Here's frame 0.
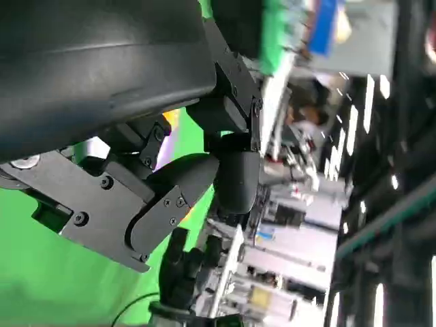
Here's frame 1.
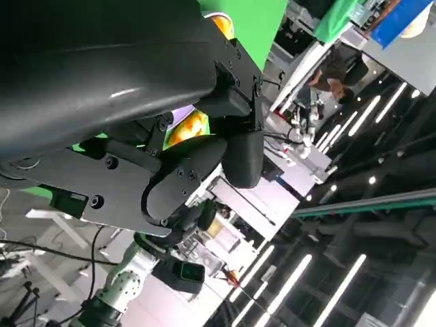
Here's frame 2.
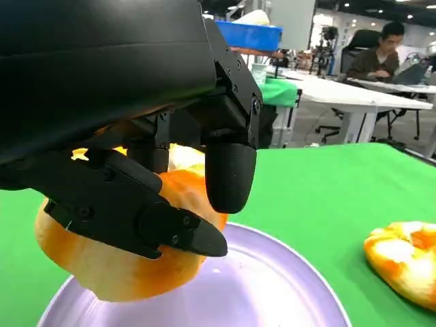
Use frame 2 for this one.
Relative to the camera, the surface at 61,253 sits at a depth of 11cm.
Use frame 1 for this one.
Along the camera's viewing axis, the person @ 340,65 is 283cm out.
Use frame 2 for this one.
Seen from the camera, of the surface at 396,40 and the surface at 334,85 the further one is the surface at 396,40.
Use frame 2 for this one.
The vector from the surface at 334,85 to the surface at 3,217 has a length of 137cm.
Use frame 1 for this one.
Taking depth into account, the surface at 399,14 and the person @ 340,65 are 217cm apart.
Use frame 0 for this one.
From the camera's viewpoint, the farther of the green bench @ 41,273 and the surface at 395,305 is the surface at 395,305.
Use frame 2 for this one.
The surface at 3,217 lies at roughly 29cm from the camera.
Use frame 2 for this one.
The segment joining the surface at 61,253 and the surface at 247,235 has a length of 18cm.
